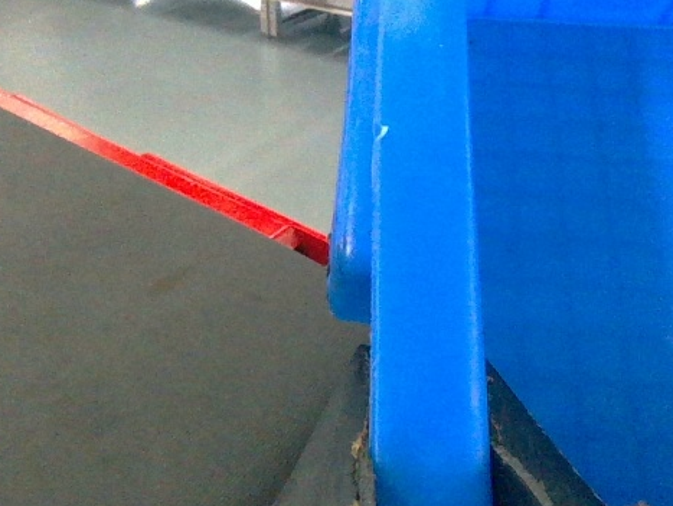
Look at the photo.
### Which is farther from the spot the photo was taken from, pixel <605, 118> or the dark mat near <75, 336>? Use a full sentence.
Of pixel <605, 118> and the dark mat near <75, 336>, the camera is farther from the dark mat near <75, 336>.

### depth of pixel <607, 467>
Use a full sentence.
The estimated depth of pixel <607, 467> from the camera is 213 mm.

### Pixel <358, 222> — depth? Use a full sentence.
The picture puts pixel <358, 222> at a depth of 98 mm.

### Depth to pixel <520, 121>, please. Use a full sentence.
Measured from the camera, pixel <520, 121> is 270 mm away.

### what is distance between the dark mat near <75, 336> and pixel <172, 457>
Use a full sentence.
Going straight from the dark mat near <75, 336> to pixel <172, 457> covers 139 mm.

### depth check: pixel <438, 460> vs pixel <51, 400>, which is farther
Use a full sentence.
As for pixel <438, 460> and pixel <51, 400>, the farther away is pixel <51, 400>.

